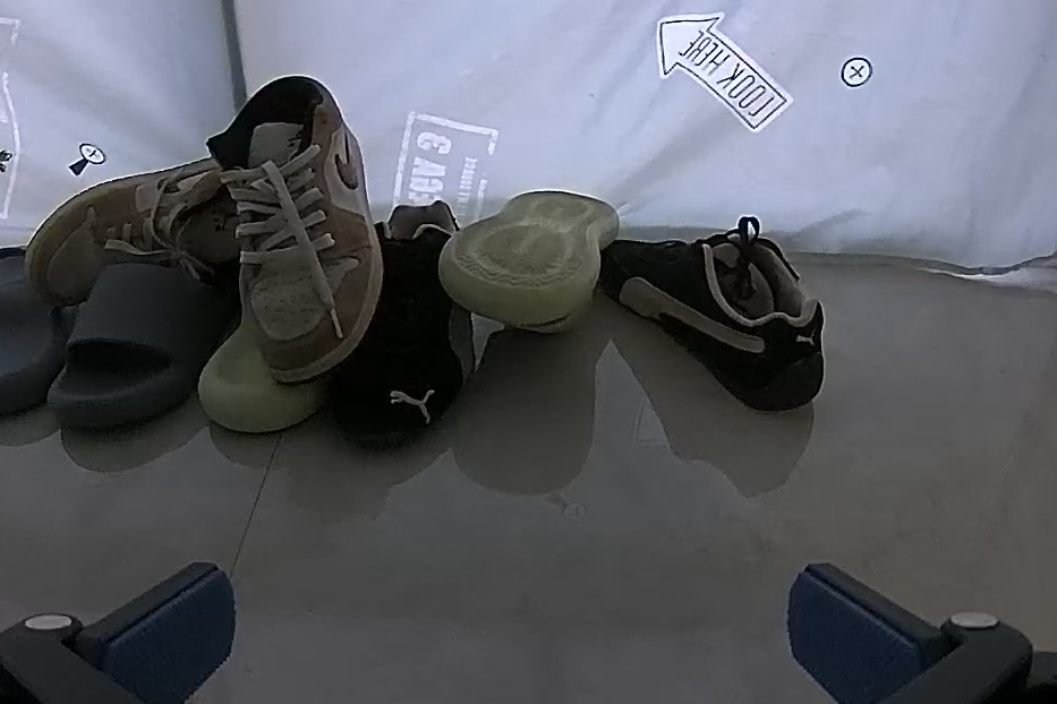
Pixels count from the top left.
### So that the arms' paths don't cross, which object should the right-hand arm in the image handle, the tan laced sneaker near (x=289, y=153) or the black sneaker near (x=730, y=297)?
The black sneaker.

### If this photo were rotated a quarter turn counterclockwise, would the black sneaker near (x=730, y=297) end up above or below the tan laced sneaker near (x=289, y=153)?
Above.

